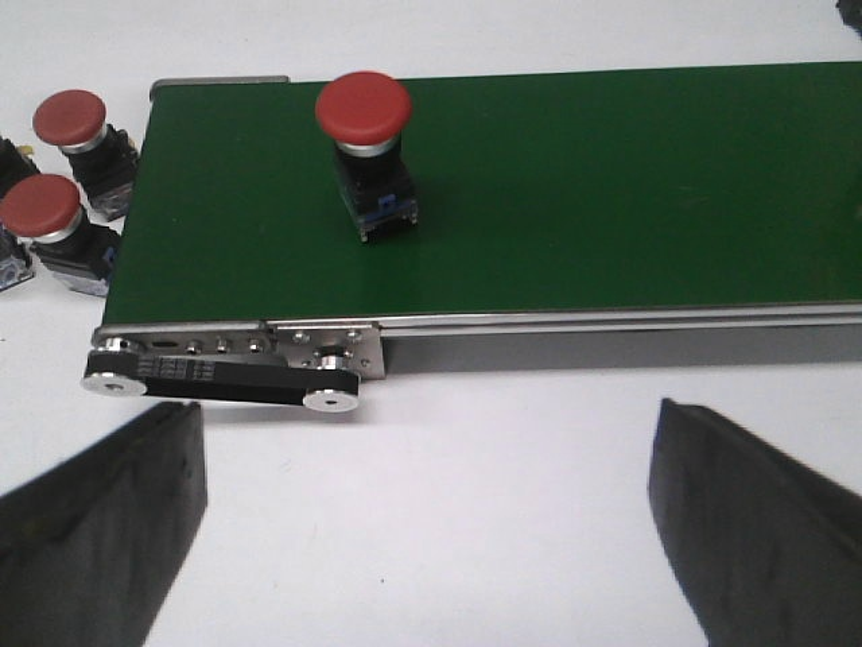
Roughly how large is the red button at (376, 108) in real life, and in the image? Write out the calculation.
Real span ≈ 3.8 cm
Edges: (315, 108), (411, 108)
Apparent span = 411 - 315 = 96 px
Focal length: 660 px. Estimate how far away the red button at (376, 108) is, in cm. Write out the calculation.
Depth = focal length * real span / apparent span = 660 * 3.8 / 96 = 26.1 cm
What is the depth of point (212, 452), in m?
0.348
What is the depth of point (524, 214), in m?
0.331
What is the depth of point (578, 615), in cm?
31.0
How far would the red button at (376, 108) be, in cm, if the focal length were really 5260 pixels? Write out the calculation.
Depth = focal length * real span / apparent span = 5260 * 3.8 / 96 = 208.2 cm
